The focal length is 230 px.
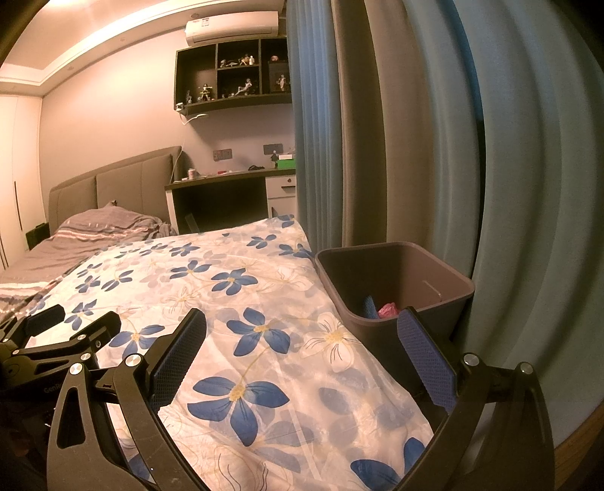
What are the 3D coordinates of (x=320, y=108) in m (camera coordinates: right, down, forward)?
(0.074, -0.505, 0.746)

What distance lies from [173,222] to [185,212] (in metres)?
0.169

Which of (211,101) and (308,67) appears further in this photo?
(211,101)

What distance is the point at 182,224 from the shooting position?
1567mm

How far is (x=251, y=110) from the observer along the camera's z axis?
5.804ft

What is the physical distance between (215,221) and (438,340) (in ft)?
5.901

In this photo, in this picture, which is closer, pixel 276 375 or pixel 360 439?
pixel 360 439

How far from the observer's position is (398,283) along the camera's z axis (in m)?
0.496

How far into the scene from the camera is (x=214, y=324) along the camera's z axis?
317 mm

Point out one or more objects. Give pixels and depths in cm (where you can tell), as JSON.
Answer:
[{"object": "brown square plastic bin", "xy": [445, 272], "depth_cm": 35.4}, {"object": "pink crumpled scrap", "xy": [387, 311], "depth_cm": 45.1}, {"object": "blue-grey curtain", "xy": [528, 170]}]

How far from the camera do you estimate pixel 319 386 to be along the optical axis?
212 mm

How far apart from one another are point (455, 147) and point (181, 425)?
1.739ft

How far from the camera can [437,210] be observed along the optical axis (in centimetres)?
40.9

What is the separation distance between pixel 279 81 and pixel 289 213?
1.139 metres

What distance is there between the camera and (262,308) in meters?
0.355

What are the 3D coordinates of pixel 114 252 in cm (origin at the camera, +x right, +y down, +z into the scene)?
(-65.3, 2.0, 63.1)

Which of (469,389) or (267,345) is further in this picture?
(267,345)

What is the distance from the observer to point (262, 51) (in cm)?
139.8
